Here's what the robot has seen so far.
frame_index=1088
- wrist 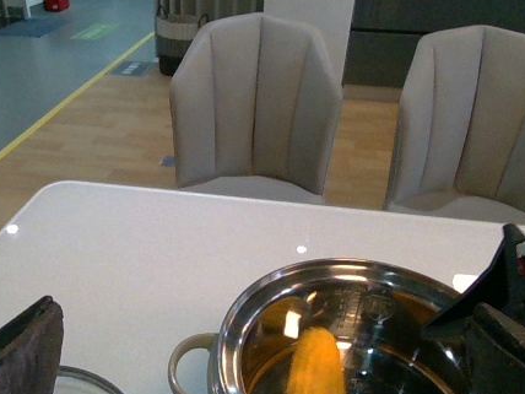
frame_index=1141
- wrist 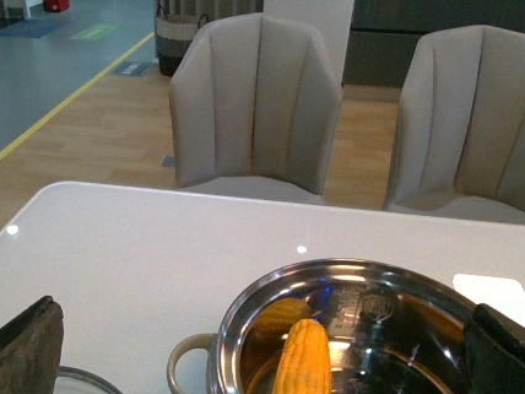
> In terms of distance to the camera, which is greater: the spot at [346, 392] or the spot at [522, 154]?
The spot at [522, 154] sits farther back.
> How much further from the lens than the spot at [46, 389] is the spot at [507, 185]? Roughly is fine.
139 centimetres more distance.
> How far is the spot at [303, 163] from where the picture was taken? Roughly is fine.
The camera is 146 centimetres from the spot at [303, 163].
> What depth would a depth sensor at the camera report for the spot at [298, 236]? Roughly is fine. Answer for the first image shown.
The spot at [298, 236] sits about 76 centimetres away.
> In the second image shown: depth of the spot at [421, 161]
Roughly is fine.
143 centimetres.
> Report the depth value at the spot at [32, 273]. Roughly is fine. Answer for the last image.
64 centimetres.
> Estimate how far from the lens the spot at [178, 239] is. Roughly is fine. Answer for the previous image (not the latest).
It's roughly 73 centimetres from the lens.
